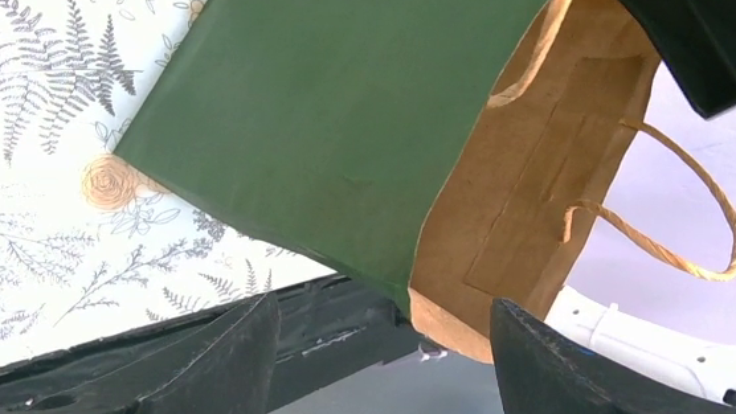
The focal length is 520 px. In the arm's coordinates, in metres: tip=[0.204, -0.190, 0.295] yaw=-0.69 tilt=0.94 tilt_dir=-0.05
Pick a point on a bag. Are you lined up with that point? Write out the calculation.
Bag: pixel (358, 81)
Where the gripper would land if lowered straight down: (61, 163)
Offset right in the picture ≈ 0.052 m
Offset up in the picture ≈ 0.057 m
Picture right, in the arm's axes = (cos(yaw), sin(yaw)) = (cos(-0.69), sin(-0.69)) = (0.771, -0.637)
Picture up, in the arm's axes = (-sin(yaw), cos(yaw)) = (0.637, 0.771)
Move = offset right · picture right + offset up · picture up = 0.052 · (0.771, -0.637) + 0.057 · (0.637, 0.771) = (0.076, 0.011) m
Goal = tip + move = (0.204, -0.190) + (0.076, 0.011) = (0.280, -0.179) m
Distance to move = √(0.076² + 0.011²) = 0.077 m
Lined up (within 0.02 m)? 0.077 ≥ 0.02, so no
